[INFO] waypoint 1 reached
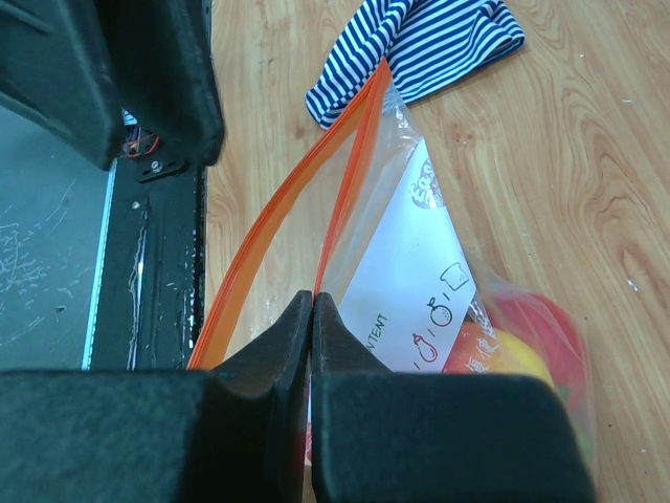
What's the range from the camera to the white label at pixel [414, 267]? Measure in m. Its depth is about 0.173 metres.
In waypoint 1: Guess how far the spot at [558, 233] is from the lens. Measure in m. 0.320 metres, roughly.
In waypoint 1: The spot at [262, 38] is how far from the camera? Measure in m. The spot at [262, 38] sits about 0.527 metres away.
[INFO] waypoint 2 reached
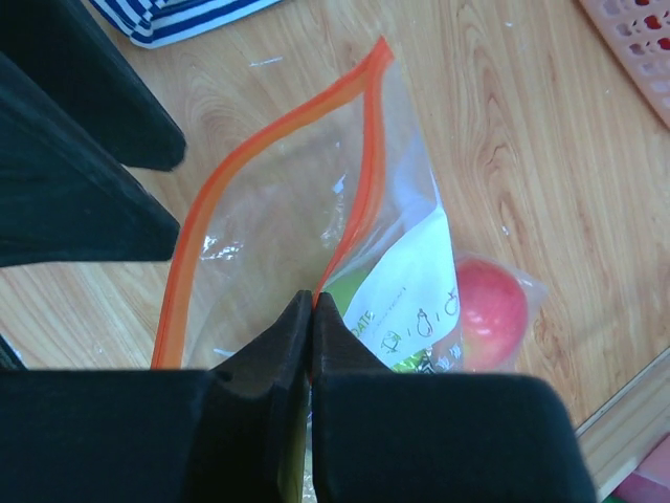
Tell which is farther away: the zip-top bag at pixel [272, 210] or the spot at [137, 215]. I'd go with the zip-top bag at pixel [272, 210].
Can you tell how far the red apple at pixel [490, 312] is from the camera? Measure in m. Somewhere near 0.274 metres.
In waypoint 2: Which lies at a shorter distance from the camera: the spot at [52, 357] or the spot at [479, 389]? The spot at [479, 389] is closest.
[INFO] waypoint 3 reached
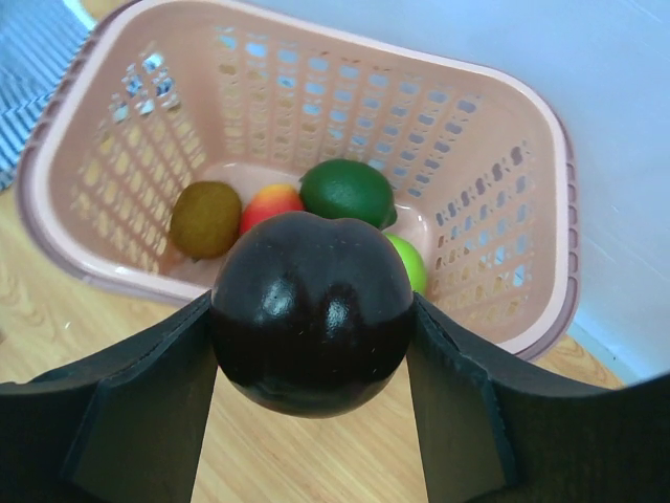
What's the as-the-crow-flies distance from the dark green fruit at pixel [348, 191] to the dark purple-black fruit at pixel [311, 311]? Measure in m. Somewhere around 0.247 metres.
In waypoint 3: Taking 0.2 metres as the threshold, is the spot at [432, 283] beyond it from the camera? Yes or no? yes
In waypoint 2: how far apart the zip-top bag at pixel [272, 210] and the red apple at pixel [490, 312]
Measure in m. My estimate is 0.163 metres.
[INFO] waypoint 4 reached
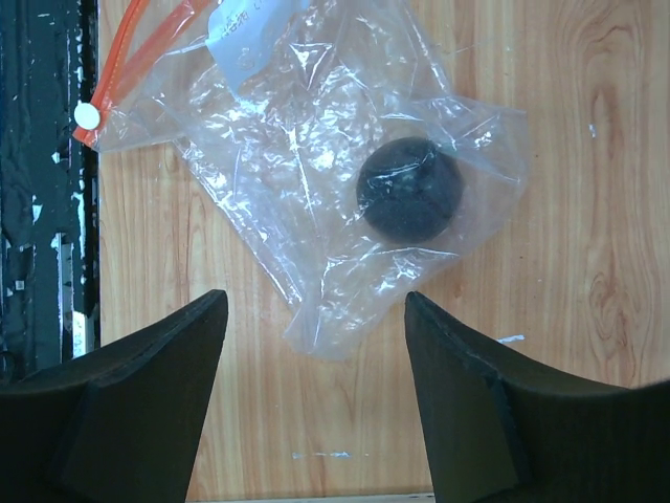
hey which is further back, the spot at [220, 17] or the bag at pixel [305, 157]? The bag at pixel [305, 157] lies farther out.
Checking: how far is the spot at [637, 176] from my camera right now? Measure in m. The camera is 0.277 metres from the spot at [637, 176].
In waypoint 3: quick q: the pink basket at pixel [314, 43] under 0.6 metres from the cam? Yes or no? yes
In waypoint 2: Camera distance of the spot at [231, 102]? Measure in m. Approximately 0.258 metres.
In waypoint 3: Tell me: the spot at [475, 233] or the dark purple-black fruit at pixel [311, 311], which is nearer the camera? The dark purple-black fruit at pixel [311, 311], it seems.
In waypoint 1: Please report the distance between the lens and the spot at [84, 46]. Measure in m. I'd say 0.094 metres.
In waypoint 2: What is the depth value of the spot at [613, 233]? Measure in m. It's 0.401 metres away.
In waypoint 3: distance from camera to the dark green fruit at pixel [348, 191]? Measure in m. Roughly 0.347 metres.
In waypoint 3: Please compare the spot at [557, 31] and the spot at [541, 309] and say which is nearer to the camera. That would be the spot at [541, 309].
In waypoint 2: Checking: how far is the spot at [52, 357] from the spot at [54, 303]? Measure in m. It's about 0.034 metres.
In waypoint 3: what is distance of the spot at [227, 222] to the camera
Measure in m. About 0.342 metres.
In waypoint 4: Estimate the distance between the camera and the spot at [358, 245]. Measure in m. I'd say 0.276 metres.
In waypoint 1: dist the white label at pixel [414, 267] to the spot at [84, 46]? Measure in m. That's roughly 0.134 metres.
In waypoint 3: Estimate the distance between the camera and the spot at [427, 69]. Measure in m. About 0.274 metres from the camera.
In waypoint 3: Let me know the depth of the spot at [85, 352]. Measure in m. Roughly 0.333 metres from the viewpoint.
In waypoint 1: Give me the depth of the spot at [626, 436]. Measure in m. Roughly 0.258 metres from the viewpoint.
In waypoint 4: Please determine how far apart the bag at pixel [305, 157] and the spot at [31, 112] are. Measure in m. Around 0.208 metres, point to point.
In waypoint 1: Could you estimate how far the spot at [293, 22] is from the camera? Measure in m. Maybe 0.520 metres.
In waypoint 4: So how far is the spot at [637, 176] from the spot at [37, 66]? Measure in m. The distance is about 0.438 metres.
